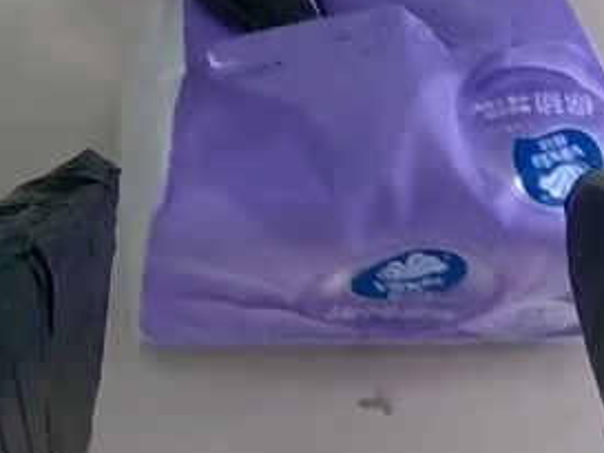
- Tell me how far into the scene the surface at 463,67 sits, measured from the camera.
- Maybe 18.2 centimetres.
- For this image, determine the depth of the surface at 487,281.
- 17.6 centimetres from the camera.
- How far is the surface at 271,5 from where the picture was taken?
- Approximately 20.3 centimetres.
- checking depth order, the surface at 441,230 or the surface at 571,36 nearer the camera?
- The surface at 441,230 is nearer the lens.
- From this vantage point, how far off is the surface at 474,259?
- Around 17.1 centimetres.
